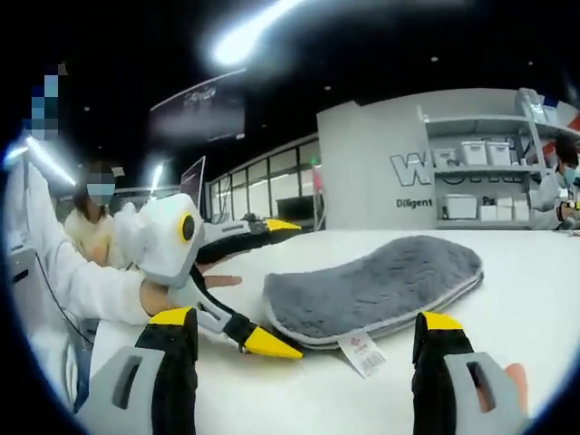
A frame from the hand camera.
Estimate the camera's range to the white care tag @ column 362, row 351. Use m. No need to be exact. 0.15 meters.
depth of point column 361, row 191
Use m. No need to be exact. 2.72 meters.
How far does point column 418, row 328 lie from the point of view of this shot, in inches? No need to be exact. 3 inches.
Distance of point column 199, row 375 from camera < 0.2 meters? Yep.
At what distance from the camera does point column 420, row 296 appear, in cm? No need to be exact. 18 centimeters.
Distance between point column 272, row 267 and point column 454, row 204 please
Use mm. 2161 millimeters.
